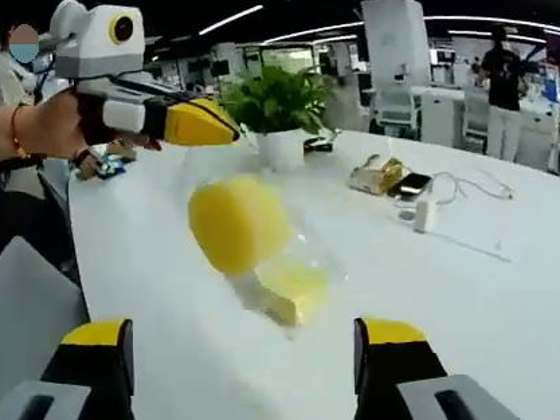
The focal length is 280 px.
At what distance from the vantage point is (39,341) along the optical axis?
0.24 metres

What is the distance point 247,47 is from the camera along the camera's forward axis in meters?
5.28

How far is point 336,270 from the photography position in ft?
1.48

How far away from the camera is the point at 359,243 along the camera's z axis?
1.660ft

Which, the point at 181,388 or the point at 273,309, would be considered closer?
the point at 181,388

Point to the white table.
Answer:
(509, 322)

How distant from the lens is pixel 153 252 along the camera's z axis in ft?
1.77

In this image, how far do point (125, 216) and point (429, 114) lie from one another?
3.11 m

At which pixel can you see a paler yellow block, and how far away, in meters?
(293,289), 0.367 meters

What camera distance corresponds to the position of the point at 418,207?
499mm

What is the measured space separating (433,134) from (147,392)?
3313mm

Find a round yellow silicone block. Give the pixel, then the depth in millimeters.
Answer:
(239, 222), 205 millimeters

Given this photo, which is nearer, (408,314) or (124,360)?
(124,360)

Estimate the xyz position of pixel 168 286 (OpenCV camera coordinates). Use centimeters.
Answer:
(-18.8, 13.4, 44.6)

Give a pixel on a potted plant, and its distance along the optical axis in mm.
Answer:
(274, 102), 719 mm

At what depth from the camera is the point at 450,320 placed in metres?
0.32

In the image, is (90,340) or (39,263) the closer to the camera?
(90,340)

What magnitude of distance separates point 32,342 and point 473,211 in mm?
834

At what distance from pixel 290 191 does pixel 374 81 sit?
5018 mm

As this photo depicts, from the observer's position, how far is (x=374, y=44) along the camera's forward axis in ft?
14.77

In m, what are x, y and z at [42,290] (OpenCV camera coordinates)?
(-0.375, 0.138, 0.322)
